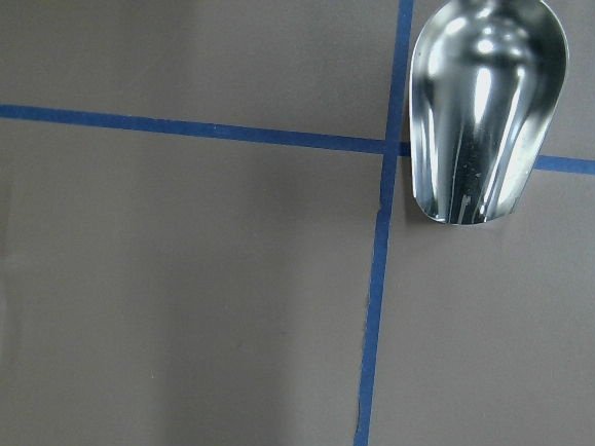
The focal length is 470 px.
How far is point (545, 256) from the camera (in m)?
0.338
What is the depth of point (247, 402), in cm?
34.0
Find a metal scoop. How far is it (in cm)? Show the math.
Position in the image: (489, 61)
Endpoints: (410, 112), (553, 112)
Span in the image = 553 − 410 = 143 px
Real span ≈ 9.1 cm
Depth = focal length × real span / span in the image = 470 × 9.1 / 143 = 29.9 cm
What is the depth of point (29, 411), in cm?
34.1
